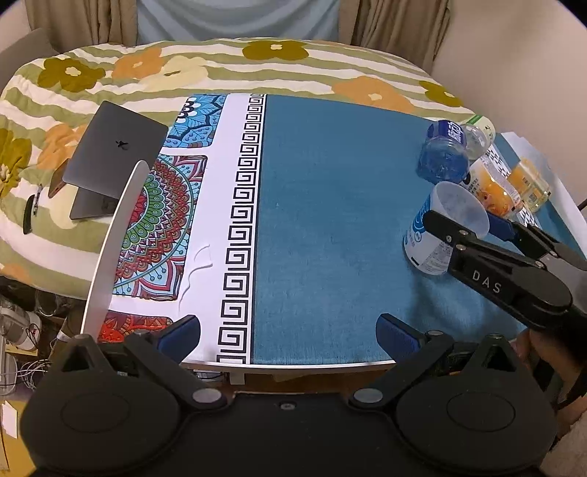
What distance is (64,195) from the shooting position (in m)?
0.464

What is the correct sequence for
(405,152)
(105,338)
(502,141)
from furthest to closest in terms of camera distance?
(502,141), (405,152), (105,338)

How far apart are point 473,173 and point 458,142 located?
4.4cm

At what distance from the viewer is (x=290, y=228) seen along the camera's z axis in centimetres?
25.9

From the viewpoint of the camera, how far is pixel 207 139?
315 millimetres

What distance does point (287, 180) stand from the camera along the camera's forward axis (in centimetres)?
29.0

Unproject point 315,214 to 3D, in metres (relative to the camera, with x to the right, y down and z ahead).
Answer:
(0.027, -0.039, 0.270)

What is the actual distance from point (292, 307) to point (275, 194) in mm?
121

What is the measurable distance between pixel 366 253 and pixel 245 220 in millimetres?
119

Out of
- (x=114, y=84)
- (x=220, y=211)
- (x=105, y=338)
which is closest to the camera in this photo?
(x=105, y=338)

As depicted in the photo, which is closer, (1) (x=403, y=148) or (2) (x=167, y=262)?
(2) (x=167, y=262)

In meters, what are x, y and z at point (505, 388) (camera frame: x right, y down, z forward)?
(0.060, 0.037, 0.051)

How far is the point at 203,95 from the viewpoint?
1.215 ft

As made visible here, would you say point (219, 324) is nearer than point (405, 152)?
Yes

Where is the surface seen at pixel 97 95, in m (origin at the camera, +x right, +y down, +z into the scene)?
(-0.675, -0.560, 0.666)

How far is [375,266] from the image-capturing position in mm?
247

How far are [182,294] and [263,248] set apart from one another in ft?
0.270

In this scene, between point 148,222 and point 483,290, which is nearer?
point 483,290

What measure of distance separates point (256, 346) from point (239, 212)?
129 mm

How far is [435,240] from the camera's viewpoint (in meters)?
0.207

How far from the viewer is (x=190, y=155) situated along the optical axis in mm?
300

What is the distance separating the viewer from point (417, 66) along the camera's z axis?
1.127 metres

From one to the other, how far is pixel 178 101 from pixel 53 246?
52.3 centimetres
